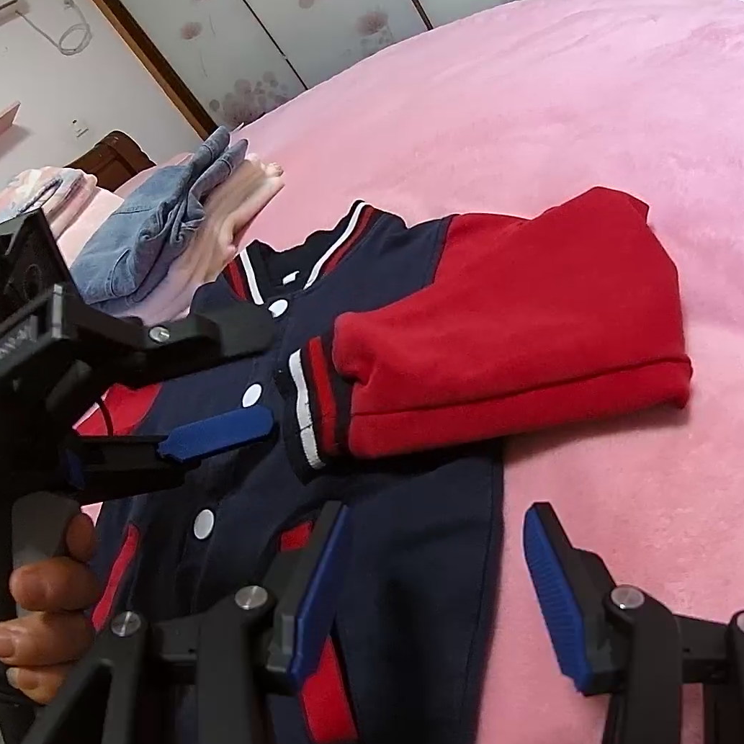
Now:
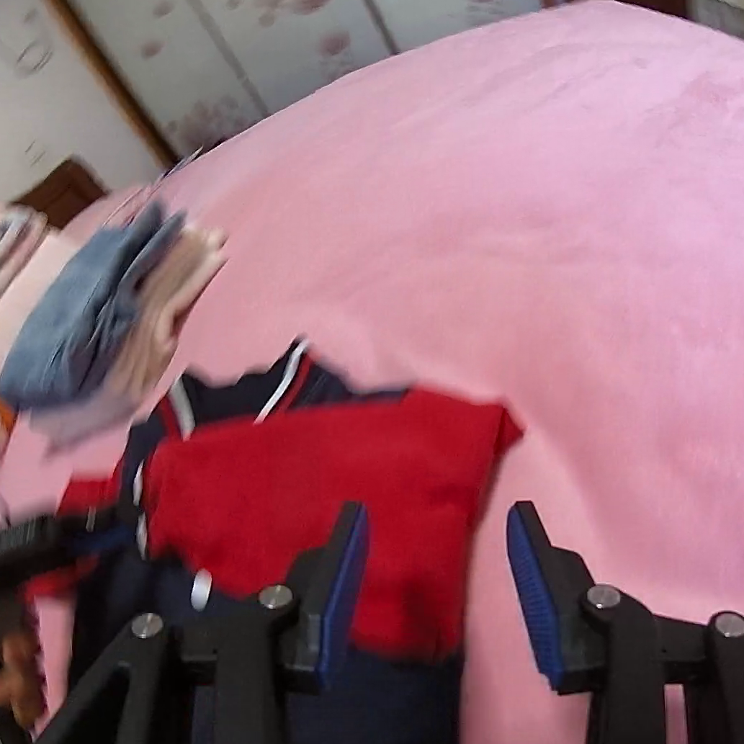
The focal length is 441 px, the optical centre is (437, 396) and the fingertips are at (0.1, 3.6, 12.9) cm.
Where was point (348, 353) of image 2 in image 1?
[400, 210]
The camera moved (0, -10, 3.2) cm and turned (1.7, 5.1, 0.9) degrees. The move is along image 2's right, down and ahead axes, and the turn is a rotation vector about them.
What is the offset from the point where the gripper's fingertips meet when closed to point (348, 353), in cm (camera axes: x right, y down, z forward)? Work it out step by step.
Same point in image 1: (400, 210)
Lens distortion: too large to triangulate
Depth ≈ 27.7 cm
Right of the camera = (x - centre x) × depth / focal length = (348 - 437) × 27.7 / 441 = -5.6 cm
Down from the camera = (y - centre y) × depth / focal length = (353 - 396) × 27.7 / 441 = -2.7 cm
From the fingertips = (right, down, depth) - fingertips = (-5.6, -2.7, 27.7) - (0.1, 3.6, 12.9) = (-5.7, -6.3, 14.8) cm
Between the fingers? no
